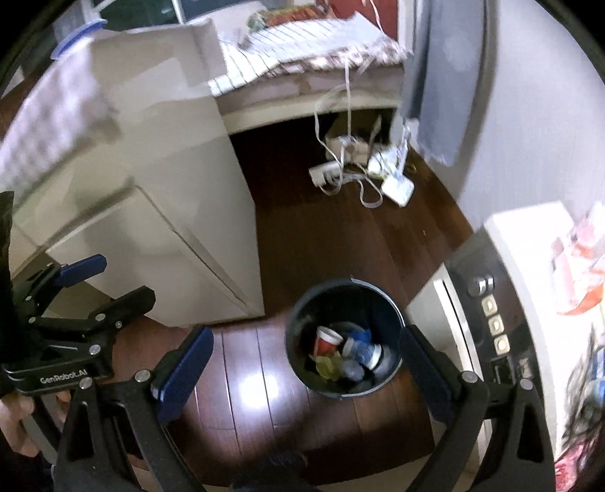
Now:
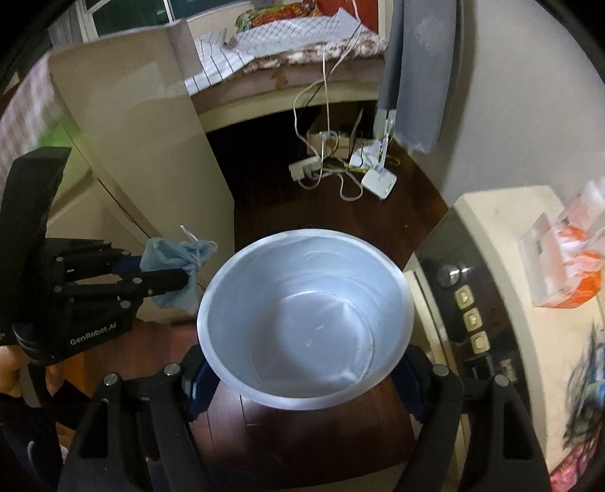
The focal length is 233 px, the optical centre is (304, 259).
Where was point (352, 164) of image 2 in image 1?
[371, 170]
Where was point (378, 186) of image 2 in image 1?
[397, 193]
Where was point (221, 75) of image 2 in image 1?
[245, 78]
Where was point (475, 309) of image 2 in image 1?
[498, 316]
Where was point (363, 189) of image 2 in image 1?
[383, 196]
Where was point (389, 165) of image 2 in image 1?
[407, 172]
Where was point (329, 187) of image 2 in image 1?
[349, 192]
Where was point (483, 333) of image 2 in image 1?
[505, 336]
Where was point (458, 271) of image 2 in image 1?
[485, 283]
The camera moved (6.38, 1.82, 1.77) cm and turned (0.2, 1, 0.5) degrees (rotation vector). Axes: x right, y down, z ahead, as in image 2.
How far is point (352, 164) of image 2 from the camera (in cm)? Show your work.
Same point in image 1: (371, 170)
Lens distortion: too large to triangulate
Estimated depth: about 87.9 cm
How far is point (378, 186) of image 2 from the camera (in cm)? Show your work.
Same point in image 1: (397, 193)
Lens distortion: too large to triangulate
Estimated depth: about 79.4 cm
